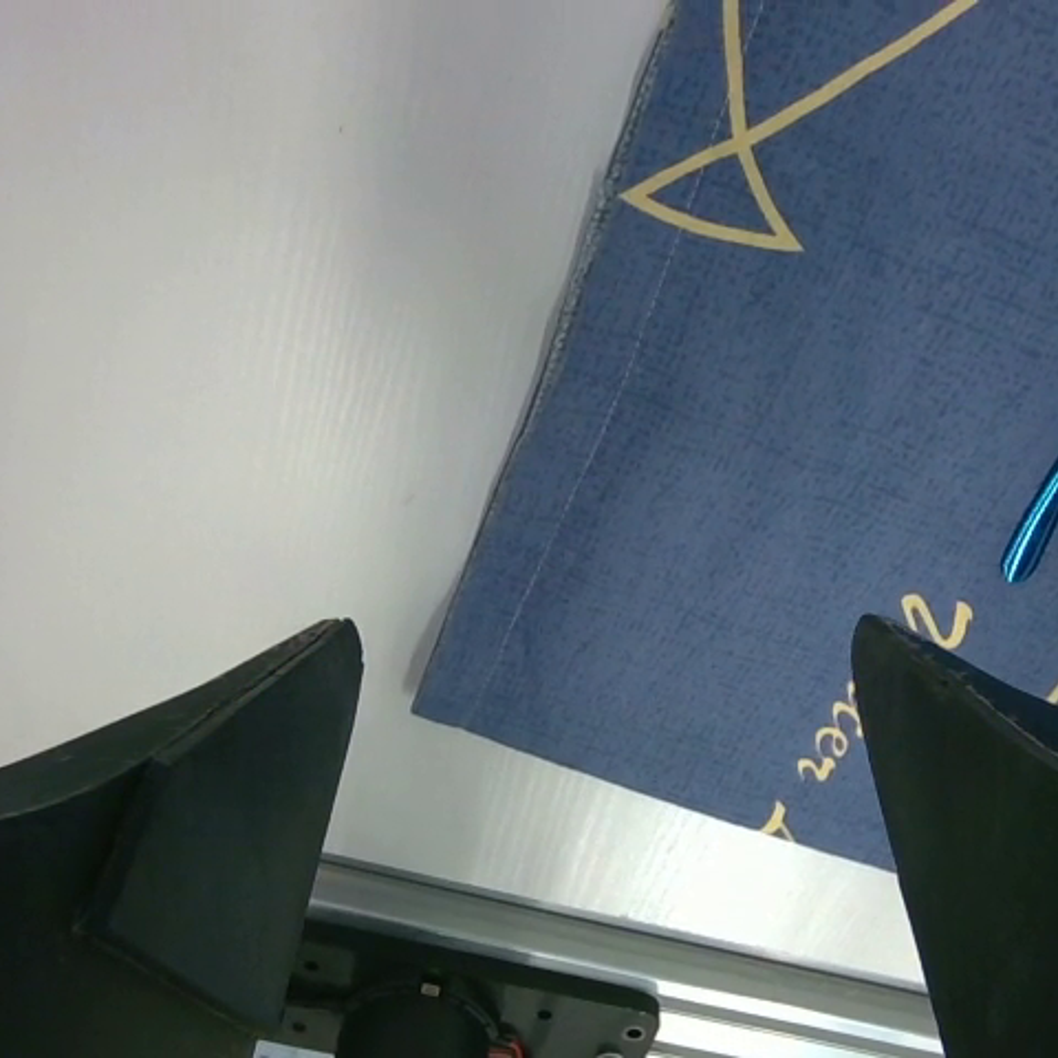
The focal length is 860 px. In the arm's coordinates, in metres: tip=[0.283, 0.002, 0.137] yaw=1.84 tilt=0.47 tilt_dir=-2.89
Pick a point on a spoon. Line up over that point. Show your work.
Spoon: pixel (1034, 530)
Where the gripper would land: (605, 439)
Error right in the image ≈ 0.136 m
Error up in the image ≈ -0.031 m
Image right, in the arm's axes = (cos(yaw), sin(yaw)) = (cos(1.84), sin(1.84)) = (-0.266, 0.964)
Image up, in the arm's axes = (-sin(yaw), cos(yaw)) = (-0.964, -0.266)
Move = error right × image right + error up × image up = 0.136 × (-0.266, 0.964) + (-0.031) × (-0.964, -0.266) = (-0.006, 0.139) m
Goal = tip + move = (0.283, 0.002) + (-0.006, 0.139) = (0.277, 0.141) m
Distance to move = √((-0.006)² + 0.139²) = 0.139 m
Lined up already (within 0.02 m)? 0.139 ≥ 0.02, so no
